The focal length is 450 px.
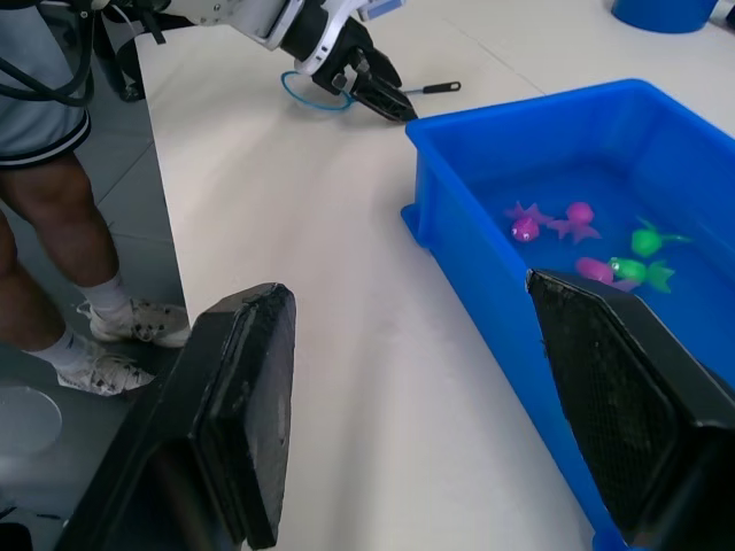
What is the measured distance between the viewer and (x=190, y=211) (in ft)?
1.19

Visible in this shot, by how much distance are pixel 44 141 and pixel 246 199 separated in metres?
0.52

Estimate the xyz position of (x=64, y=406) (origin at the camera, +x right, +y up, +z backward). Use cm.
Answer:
(-23.8, -10.6, -35.1)

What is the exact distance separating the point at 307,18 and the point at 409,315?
0.825 ft

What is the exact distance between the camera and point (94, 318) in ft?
3.28

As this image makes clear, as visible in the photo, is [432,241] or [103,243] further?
[103,243]

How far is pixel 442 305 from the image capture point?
11.79 inches

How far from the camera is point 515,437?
0.793 feet

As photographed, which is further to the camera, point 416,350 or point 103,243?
point 103,243

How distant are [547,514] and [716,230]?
8.61 inches

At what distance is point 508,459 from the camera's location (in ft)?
0.77

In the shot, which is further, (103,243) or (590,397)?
(103,243)

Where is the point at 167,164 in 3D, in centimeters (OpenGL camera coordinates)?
(-17.8, 9.6, -40.0)

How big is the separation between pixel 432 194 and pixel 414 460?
158mm

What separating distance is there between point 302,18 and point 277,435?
0.37 meters

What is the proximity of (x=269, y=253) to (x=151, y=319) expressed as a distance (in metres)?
0.81

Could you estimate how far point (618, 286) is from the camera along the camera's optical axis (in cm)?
28.4

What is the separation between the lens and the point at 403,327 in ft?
0.95

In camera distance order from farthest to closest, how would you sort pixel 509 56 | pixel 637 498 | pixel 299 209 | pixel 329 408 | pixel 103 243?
pixel 103 243 → pixel 509 56 → pixel 299 209 → pixel 329 408 → pixel 637 498

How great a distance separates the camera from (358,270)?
322 mm

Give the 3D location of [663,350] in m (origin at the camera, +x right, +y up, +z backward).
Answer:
(0.041, -0.011, -0.062)

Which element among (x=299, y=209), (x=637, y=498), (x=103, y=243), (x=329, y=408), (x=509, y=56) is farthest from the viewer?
(x=103, y=243)

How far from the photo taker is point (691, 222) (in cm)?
30.7
